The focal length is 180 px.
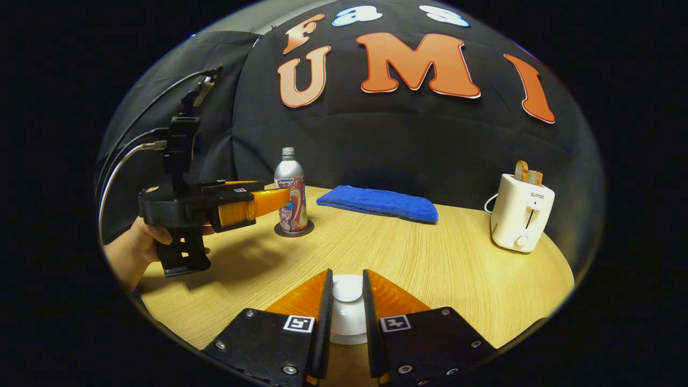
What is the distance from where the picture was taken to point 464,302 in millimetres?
159

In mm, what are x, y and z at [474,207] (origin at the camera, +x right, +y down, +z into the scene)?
(437, 36, 462)

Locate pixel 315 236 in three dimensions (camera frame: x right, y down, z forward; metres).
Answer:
(-0.067, 0.096, 0.371)

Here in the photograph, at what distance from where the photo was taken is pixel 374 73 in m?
0.418

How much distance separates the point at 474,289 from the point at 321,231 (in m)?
0.346

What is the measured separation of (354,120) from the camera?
1.752ft

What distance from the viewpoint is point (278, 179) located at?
0.308 m

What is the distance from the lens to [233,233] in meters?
0.362

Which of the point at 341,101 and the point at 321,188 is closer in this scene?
the point at 341,101

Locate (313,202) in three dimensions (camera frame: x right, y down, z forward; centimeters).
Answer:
(-10.8, 1.6, 57.1)

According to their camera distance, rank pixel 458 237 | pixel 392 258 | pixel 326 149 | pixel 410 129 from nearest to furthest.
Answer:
1. pixel 392 258
2. pixel 458 237
3. pixel 410 129
4. pixel 326 149

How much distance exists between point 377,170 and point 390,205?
17.2cm

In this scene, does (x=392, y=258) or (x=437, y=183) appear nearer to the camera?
(x=392, y=258)

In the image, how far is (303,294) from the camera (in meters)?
0.100

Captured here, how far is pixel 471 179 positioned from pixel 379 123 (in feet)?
1.180

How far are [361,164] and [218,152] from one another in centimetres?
77.6

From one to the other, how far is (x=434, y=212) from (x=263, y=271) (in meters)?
0.437

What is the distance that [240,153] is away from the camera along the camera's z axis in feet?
2.702

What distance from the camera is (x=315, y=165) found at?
2.265 feet

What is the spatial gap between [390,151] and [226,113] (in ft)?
3.037

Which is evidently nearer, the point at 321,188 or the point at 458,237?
the point at 458,237

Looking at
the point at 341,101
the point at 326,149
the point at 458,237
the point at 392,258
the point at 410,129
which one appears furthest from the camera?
the point at 326,149

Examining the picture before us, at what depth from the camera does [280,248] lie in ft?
1.054
